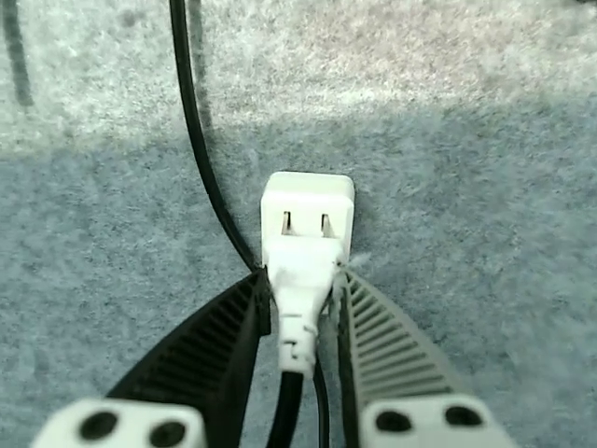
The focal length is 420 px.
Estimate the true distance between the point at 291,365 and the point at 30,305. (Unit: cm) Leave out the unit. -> 18.3
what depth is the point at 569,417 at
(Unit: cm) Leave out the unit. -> 22.7
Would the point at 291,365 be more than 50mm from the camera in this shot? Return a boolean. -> true
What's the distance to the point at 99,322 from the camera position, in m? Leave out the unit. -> 0.228
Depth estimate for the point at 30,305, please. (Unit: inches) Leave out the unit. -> 9.0
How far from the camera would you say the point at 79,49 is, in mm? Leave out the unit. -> 160
